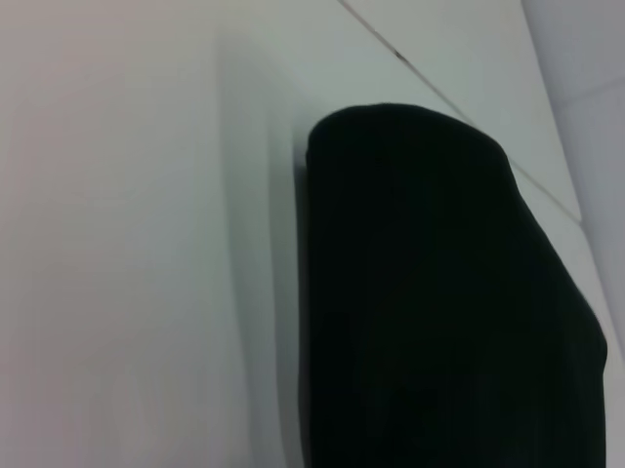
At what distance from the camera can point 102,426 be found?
143 millimetres

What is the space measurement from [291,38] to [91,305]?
0.566 feet

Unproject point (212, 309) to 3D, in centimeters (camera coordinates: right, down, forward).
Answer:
(-2.9, 2.2, 18.3)

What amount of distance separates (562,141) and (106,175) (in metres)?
0.721

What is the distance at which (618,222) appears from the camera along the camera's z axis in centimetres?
71.0

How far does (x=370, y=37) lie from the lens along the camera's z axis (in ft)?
1.157

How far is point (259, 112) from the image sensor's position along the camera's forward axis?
236 mm

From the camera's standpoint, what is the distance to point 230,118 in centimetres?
22.0

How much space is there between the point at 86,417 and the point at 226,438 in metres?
0.045

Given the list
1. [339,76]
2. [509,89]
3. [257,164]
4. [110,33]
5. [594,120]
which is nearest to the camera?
[110,33]

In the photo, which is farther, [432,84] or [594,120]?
[594,120]

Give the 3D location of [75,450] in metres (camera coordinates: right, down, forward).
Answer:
(-0.052, 0.049, 0.137)

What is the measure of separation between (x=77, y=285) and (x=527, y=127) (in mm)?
581

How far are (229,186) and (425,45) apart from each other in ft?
0.923

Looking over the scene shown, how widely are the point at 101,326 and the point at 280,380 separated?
0.226 ft

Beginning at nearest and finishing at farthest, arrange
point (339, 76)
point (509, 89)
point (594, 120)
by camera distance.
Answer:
point (339, 76) → point (509, 89) → point (594, 120)

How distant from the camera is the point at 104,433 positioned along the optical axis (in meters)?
0.143

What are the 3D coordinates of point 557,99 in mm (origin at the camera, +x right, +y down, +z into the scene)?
(328, -181, 785)

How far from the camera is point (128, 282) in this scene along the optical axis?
161 millimetres

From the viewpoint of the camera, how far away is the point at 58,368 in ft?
0.456

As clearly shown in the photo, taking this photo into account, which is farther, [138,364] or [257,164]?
[257,164]

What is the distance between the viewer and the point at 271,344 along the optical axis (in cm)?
20.0

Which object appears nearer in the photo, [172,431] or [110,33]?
[172,431]
